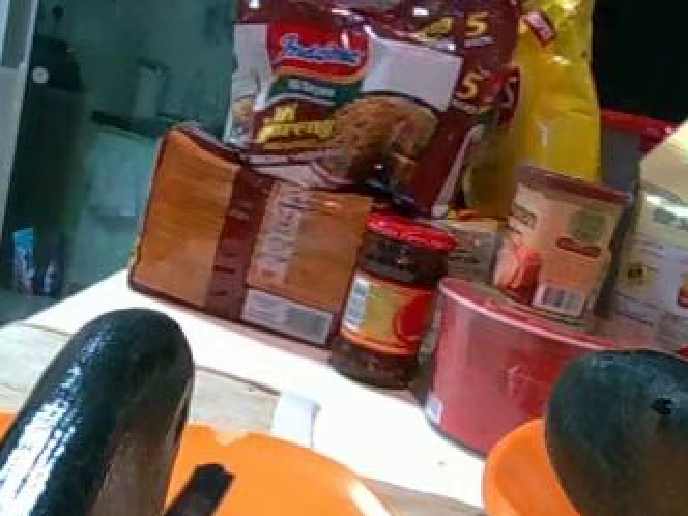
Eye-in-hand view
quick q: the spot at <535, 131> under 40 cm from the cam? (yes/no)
no

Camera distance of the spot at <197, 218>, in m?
roughly 0.62 m

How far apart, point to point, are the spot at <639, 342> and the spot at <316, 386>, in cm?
roughly 20 cm

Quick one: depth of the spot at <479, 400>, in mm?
roughly 487 mm

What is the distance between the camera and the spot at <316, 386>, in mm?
roughly 537 mm

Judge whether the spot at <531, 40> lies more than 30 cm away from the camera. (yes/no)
yes

